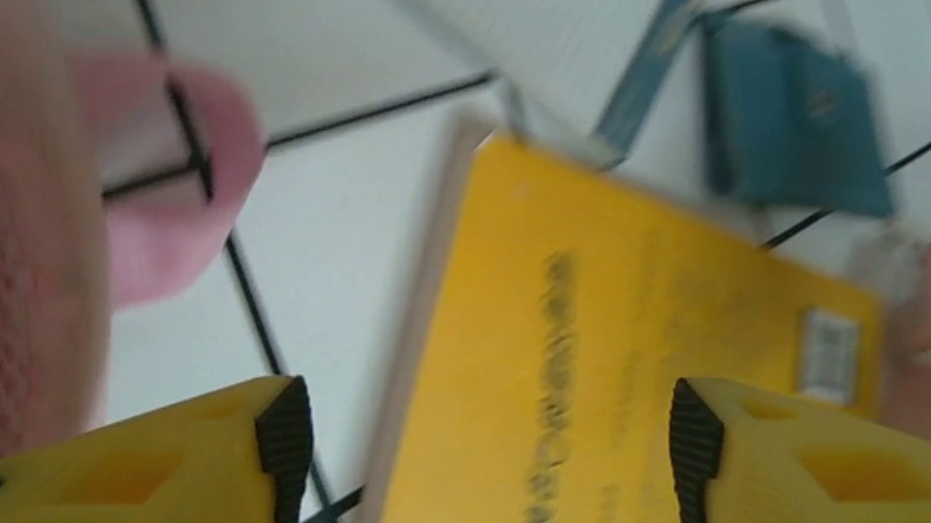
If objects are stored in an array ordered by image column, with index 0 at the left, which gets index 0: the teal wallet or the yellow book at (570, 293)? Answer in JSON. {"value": "the yellow book"}
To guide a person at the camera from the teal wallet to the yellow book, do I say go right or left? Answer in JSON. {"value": "left"}
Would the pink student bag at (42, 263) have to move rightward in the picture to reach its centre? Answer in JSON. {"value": "yes"}
